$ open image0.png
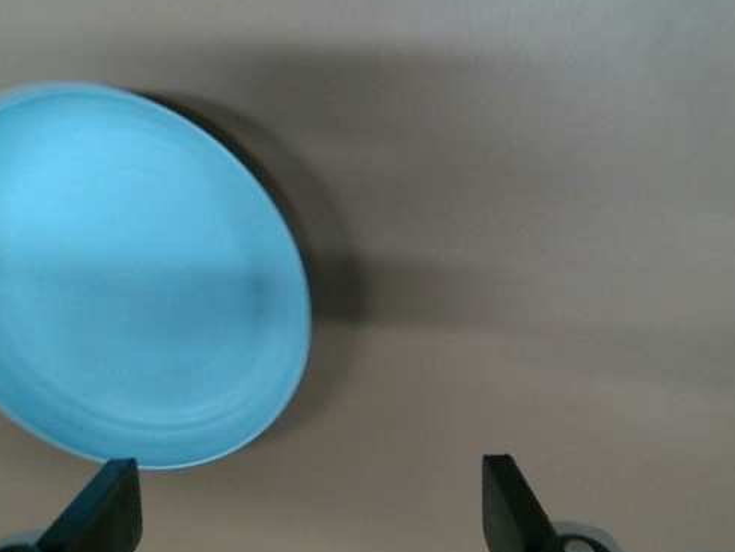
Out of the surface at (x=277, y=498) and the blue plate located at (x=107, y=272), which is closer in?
The blue plate located at (x=107, y=272).
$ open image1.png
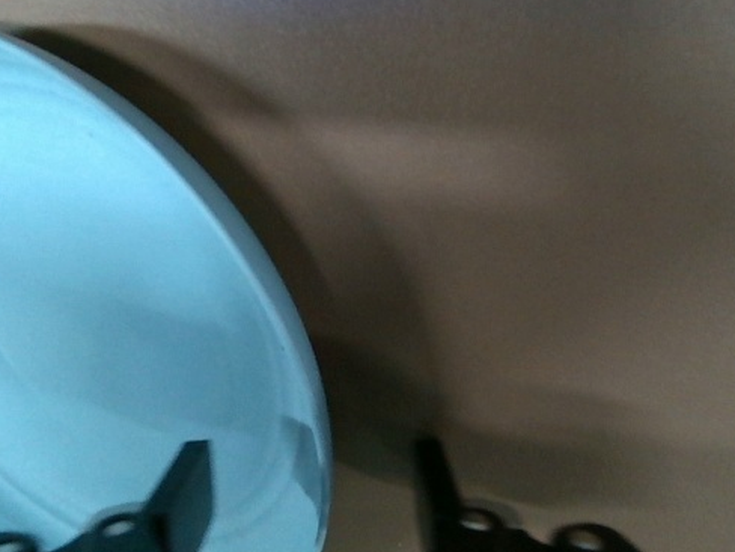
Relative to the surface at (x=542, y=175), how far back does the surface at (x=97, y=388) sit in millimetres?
76 millimeters.
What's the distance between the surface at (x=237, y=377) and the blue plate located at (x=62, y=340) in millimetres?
69 millimeters.
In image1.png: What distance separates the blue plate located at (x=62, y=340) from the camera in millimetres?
195 millimeters.
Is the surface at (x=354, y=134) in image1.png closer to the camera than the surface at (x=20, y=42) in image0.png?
Yes.
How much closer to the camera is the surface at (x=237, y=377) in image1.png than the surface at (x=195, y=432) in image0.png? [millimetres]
148 millimeters.
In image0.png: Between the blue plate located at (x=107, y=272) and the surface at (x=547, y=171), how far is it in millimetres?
224 millimeters.
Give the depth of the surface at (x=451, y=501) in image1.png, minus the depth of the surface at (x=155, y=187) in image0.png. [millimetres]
-153 millimeters.
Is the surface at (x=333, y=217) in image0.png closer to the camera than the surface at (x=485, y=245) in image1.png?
No.
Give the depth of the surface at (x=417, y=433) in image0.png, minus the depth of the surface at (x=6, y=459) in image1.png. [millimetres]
87 millimeters.
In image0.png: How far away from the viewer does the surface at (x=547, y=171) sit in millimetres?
258 millimeters.
